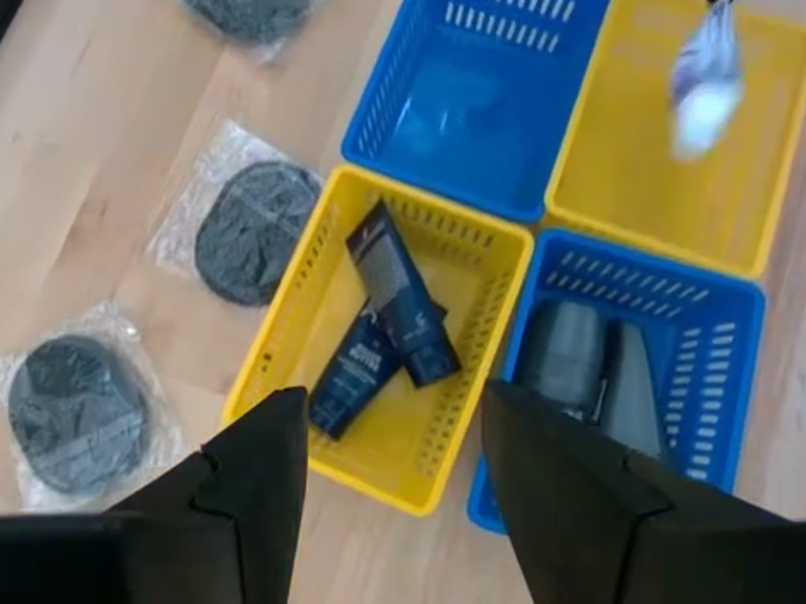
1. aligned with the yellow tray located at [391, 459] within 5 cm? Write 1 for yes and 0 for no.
0
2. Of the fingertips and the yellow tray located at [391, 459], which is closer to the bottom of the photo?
the yellow tray located at [391, 459]
